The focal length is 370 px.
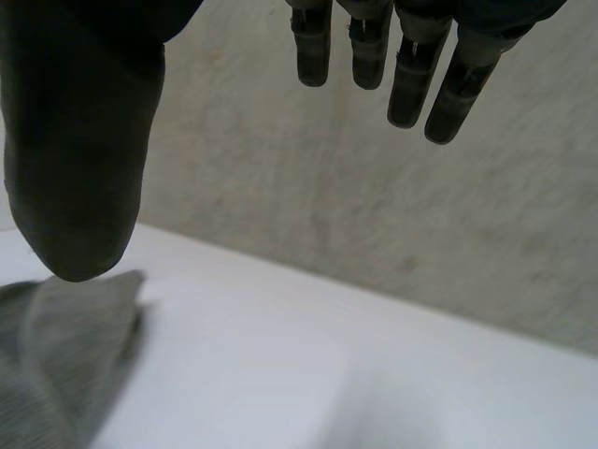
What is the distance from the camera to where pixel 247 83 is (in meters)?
0.743

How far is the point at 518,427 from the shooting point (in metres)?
0.429

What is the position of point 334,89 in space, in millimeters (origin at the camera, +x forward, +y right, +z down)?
(677, 70, -243)

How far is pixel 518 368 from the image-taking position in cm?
53.7

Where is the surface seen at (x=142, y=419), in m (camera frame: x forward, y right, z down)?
(0.369, -0.155, 0.200)

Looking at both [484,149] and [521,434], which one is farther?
[484,149]

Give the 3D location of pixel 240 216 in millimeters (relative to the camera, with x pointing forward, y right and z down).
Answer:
(803, -120, -11)

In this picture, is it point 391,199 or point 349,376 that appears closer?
point 349,376

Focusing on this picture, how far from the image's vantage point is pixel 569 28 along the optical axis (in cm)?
52.8

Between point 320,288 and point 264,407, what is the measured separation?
1.005ft

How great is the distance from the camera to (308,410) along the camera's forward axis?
0.410m

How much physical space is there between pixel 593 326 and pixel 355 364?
0.405 meters

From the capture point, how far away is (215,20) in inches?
29.43

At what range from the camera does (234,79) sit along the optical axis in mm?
753

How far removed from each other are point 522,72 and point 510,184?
17.2cm

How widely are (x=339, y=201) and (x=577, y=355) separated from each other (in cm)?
46.4

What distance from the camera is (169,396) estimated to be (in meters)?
0.400

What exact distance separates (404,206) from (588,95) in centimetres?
30.8

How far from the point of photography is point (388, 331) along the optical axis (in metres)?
0.580

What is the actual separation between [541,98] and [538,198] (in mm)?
153

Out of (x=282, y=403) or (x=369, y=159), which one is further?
(x=369, y=159)
